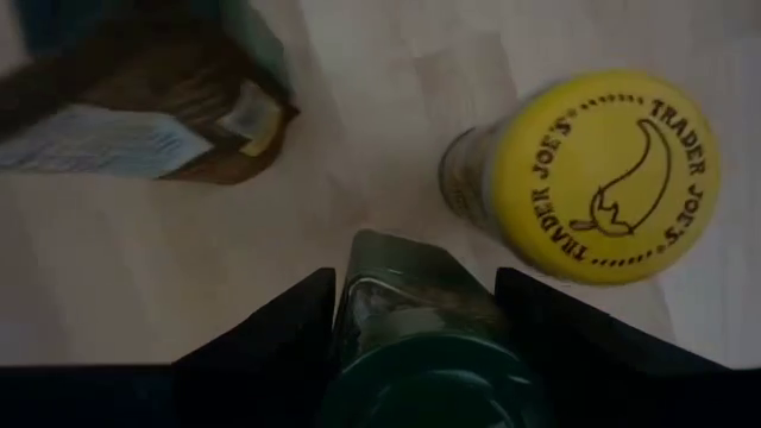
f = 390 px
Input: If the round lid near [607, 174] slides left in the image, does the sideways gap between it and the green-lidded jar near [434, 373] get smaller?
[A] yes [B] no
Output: [A] yes
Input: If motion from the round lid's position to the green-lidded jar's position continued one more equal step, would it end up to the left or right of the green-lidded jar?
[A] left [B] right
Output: [A] left
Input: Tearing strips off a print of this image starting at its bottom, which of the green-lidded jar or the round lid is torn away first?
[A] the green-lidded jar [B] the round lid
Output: [A] the green-lidded jar
